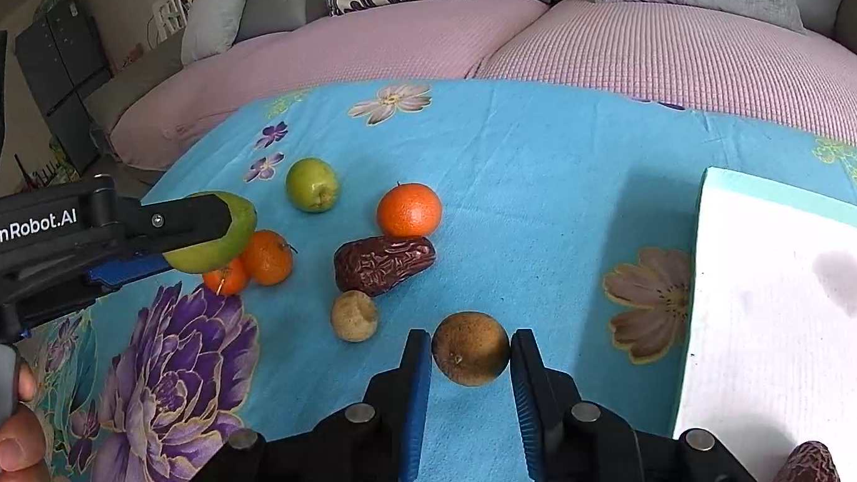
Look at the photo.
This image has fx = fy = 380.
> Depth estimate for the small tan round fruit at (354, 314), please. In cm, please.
17.4 cm
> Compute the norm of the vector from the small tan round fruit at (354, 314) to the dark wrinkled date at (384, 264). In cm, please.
3.2 cm
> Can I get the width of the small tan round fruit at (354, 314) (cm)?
2.4 cm
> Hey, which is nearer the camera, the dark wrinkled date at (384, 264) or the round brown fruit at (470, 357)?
The round brown fruit
